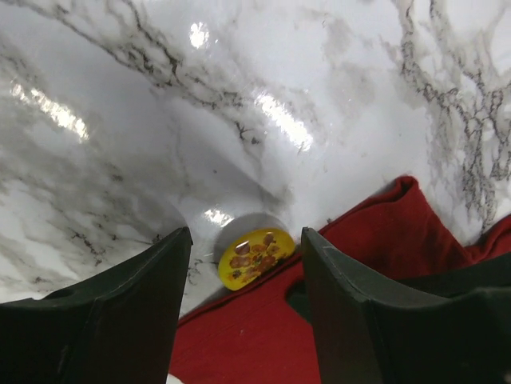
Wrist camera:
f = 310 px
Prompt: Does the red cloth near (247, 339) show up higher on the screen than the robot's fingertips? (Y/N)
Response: N

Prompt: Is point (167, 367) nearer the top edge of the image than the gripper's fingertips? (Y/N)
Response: N

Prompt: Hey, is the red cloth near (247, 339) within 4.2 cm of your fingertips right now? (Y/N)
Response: N

